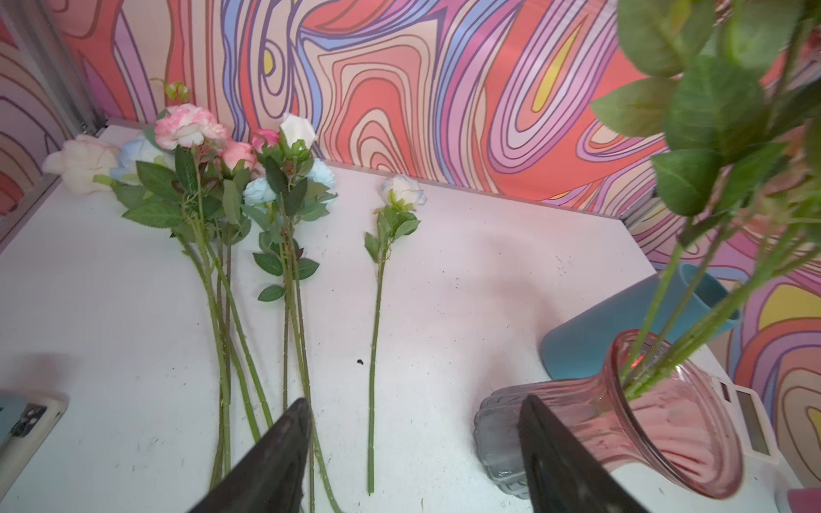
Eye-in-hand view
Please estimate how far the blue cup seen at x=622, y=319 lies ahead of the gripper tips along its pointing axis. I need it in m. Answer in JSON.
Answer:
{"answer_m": 0.211}
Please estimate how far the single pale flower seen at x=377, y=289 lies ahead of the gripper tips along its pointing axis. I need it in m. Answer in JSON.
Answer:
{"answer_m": 0.294}
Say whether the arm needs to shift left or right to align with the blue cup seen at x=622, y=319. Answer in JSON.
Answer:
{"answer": "right"}
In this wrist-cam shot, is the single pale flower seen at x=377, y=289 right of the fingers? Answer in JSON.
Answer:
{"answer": false}
